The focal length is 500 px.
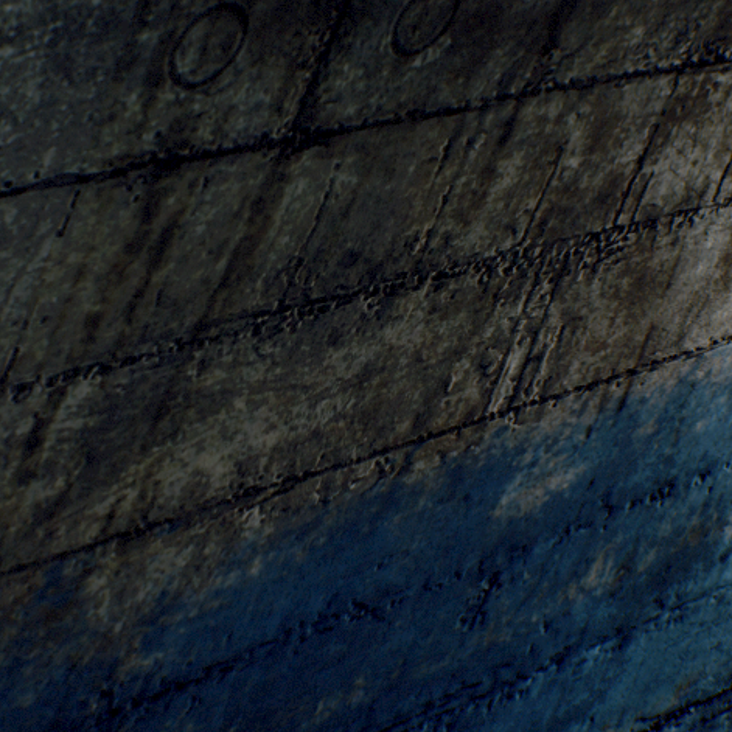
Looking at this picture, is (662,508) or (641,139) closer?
(641,139)

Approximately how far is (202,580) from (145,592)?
0.29 feet

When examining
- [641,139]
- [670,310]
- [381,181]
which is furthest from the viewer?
[670,310]

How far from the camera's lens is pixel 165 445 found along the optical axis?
0.77 m

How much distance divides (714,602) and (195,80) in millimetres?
1471

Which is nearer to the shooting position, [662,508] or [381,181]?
[381,181]

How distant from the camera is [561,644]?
1.11 metres

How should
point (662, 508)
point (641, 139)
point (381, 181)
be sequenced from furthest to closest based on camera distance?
point (662, 508) > point (641, 139) > point (381, 181)

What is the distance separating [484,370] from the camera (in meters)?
0.94

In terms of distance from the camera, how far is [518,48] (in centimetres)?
81

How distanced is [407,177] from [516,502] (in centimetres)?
64

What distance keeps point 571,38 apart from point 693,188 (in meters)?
0.41

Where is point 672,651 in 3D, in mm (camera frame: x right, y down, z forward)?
(647, 604, 1218)

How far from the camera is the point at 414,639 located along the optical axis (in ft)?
3.24

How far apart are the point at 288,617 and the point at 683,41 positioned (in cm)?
125

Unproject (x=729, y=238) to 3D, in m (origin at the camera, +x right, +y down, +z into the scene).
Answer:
(0.73, -0.27, 1.08)

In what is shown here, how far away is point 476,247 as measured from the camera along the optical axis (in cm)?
89

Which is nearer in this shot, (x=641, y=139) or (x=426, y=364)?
(x=426, y=364)

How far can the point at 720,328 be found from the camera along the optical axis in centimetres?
111

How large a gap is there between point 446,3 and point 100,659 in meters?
1.16

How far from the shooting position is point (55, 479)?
28.3 inches

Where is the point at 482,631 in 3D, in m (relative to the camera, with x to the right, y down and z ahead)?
(0.21, 0.50, 1.04)

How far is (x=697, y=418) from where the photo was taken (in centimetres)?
113
